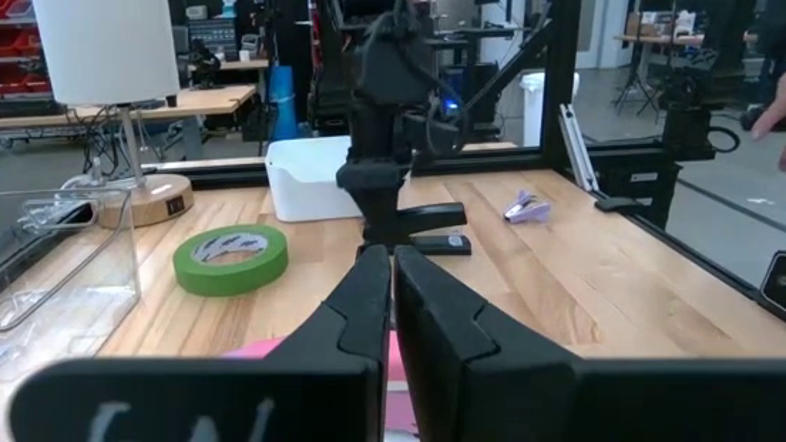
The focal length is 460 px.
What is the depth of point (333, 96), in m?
0.687
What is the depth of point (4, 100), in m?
2.068
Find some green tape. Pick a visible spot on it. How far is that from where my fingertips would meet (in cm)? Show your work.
Where the fingertips would meet: at (393, 270), depth ≈ 11.0 cm
Green tape: at (207, 278), depth ≈ 45.0 cm
Ahead = object depth − fingertip depth = 45.0 − 11.0 = 34.0 cm
Right of the fingertips ≈ -15.1 cm
Down from the fingertips ≈ 6.7 cm
Straight-line distance = √(ahead² + right² + down²) = √(34.0² + (-15.1)² + 6.7²) = 37.8 cm
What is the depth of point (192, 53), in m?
2.459
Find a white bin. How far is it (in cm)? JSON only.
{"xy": [305, 161], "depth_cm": 69.6}
